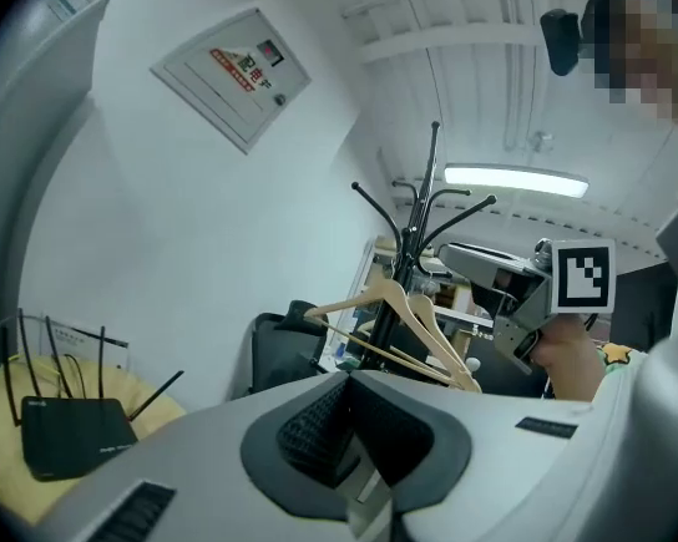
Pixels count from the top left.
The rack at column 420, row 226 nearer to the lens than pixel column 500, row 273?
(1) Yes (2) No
2
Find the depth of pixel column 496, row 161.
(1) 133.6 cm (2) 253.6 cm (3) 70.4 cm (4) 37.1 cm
1
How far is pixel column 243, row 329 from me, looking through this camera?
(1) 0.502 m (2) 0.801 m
2
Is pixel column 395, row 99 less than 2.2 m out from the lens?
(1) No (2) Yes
2
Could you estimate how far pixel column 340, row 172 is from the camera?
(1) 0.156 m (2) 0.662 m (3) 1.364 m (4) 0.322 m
3
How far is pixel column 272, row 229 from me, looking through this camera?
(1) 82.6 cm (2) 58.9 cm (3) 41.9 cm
1
